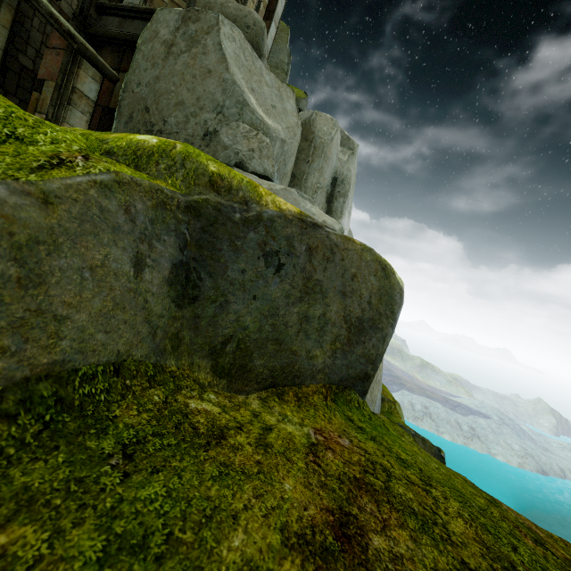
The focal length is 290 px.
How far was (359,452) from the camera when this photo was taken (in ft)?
4.56

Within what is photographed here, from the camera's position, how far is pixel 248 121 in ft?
24.6

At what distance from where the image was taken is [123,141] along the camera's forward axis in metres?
1.43

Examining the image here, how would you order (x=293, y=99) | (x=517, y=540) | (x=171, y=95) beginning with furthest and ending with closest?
(x=293, y=99), (x=171, y=95), (x=517, y=540)

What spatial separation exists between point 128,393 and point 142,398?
5 cm

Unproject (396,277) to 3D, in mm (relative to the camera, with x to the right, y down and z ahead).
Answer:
(913, -70, 2346)

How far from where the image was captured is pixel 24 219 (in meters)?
0.76

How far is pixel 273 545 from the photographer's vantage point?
0.76m

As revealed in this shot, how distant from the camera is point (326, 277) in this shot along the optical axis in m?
1.91

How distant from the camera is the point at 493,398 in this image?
76.8 meters

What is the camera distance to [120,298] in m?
1.06

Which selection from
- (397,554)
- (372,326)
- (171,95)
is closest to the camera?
(397,554)

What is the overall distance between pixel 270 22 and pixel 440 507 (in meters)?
18.5

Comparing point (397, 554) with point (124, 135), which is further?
point (124, 135)

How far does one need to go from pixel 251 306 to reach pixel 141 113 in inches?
337

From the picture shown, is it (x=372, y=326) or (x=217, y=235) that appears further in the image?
(x=372, y=326)

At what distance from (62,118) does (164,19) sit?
14.5 feet

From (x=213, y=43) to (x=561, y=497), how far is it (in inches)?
2601

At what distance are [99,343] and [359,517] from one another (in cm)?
109

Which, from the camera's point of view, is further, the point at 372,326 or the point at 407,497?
the point at 372,326

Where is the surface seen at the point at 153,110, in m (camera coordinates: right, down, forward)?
(-3.53, -4.67, 7.60)

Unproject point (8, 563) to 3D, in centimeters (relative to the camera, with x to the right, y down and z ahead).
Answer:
(-49, 49, 50)

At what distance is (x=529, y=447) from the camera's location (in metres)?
46.8
